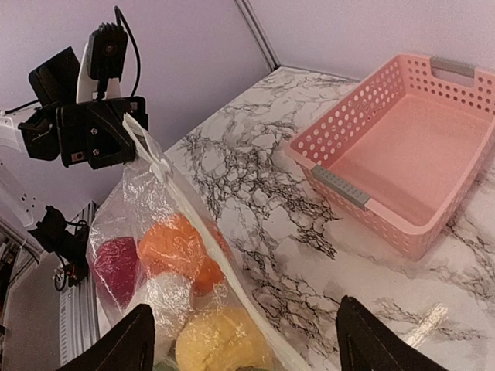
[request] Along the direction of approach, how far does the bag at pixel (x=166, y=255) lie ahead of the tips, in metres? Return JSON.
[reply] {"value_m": 0.08}
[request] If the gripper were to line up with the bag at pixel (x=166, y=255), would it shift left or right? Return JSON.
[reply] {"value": "left"}
